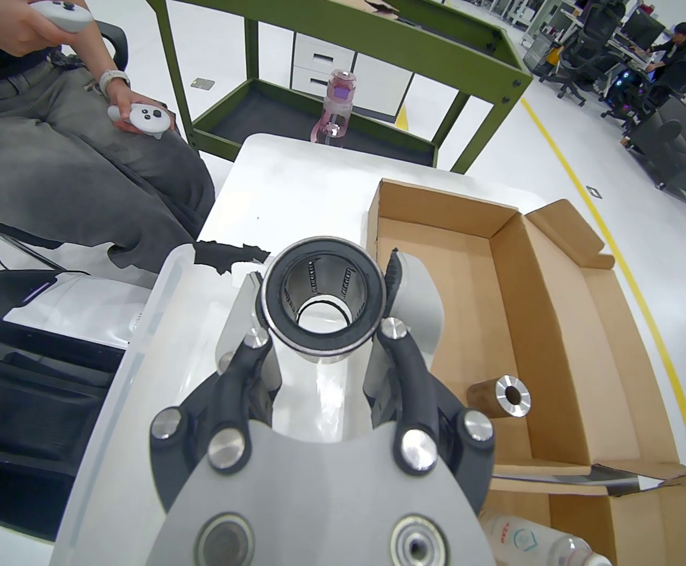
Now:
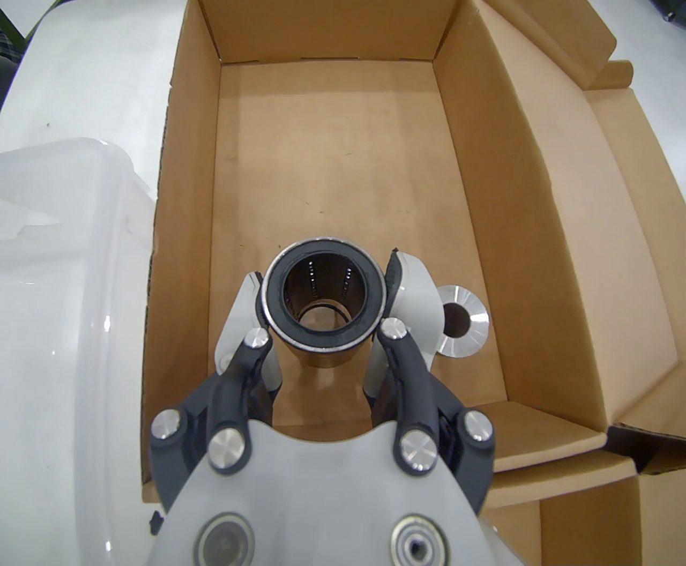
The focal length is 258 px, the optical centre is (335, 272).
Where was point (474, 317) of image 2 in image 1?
[522, 395]
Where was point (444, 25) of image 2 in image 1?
[501, 225]
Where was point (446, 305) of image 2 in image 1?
[507, 388]
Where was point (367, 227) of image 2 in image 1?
[451, 333]
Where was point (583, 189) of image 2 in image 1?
[576, 336]
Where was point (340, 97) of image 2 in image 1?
[437, 251]
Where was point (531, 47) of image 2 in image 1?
[550, 245]
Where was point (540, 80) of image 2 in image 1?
[554, 268]
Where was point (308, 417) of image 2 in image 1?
hidden
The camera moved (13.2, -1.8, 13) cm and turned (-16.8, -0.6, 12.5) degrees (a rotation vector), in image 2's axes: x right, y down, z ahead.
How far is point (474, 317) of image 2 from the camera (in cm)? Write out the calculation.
Match in image 1: (522, 395)
Lens distortion: too large to triangulate
Estimated depth ~ 13.2 cm
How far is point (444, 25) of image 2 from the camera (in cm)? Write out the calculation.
Match in image 1: (501, 225)
Lens distortion: too large to triangulate
Estimated depth ~ 20.9 cm
